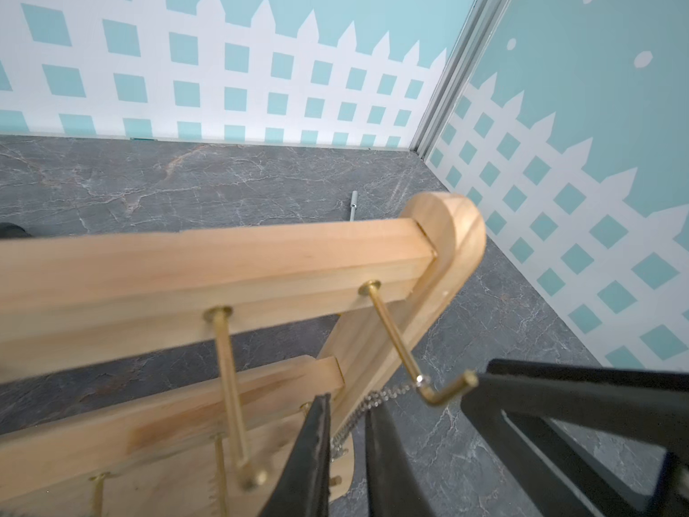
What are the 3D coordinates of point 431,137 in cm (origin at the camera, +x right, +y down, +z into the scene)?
(17.4, -22.9, 59.5)

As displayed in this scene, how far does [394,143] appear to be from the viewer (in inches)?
23.74

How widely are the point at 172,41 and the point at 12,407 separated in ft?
1.176

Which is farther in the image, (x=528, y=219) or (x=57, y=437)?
(x=528, y=219)

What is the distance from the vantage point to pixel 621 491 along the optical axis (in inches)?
4.55

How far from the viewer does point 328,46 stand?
0.421 metres

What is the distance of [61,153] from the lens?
30.9 centimetres

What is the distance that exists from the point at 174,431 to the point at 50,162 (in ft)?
1.066

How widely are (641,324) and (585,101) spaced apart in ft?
0.887

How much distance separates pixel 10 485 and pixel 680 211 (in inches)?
20.99

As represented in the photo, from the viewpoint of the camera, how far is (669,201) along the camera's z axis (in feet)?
1.074

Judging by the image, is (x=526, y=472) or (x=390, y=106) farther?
(x=390, y=106)

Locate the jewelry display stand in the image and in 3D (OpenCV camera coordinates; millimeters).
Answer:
(172, 265), at (-34, 1, 60)

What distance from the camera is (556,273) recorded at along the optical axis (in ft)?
1.451

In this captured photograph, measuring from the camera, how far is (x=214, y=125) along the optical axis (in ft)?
1.410

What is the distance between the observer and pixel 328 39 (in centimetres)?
41.5

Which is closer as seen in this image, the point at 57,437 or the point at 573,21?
the point at 57,437

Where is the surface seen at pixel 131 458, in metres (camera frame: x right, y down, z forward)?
(-0.077, 0.068, 0.112)
